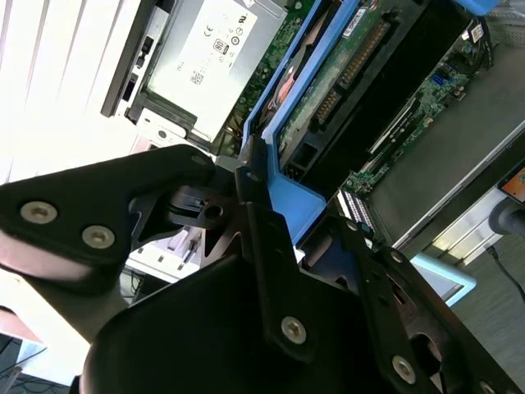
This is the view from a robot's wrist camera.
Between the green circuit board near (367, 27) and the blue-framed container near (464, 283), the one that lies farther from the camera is the blue-framed container.
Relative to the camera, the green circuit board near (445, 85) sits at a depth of 0.421 m.
